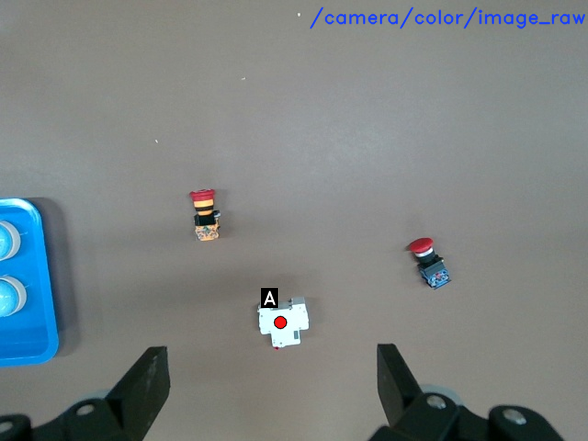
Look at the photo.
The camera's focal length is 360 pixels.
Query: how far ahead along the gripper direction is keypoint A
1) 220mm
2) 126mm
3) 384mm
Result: 3)
